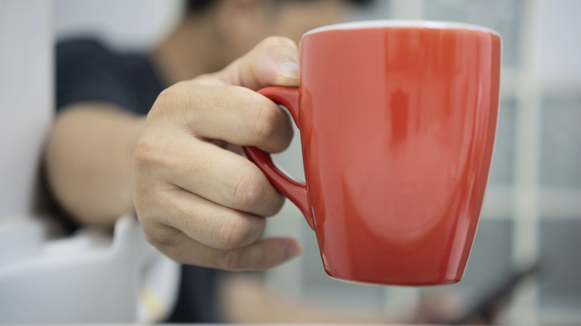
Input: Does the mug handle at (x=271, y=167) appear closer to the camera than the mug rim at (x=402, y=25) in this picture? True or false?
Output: False
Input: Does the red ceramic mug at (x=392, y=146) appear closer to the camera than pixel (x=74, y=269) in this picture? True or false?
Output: True
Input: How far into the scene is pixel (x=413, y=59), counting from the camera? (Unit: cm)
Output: It's 29.6 cm away.
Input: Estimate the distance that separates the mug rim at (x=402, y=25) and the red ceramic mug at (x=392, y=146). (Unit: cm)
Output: approx 4.7 cm
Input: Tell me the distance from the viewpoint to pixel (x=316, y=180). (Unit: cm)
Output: Estimated at 32.7 cm.
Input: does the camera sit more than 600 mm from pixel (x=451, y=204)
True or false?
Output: False
